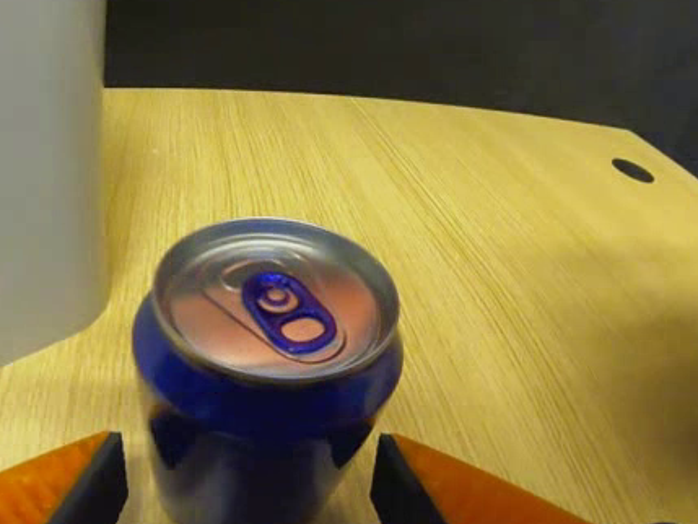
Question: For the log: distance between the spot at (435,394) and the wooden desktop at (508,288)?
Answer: ~11.3 cm

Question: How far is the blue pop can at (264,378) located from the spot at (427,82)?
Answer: ~50.7 cm

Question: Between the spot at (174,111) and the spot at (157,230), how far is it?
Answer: ~19.0 cm

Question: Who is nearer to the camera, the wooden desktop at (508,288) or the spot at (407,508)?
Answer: the spot at (407,508)

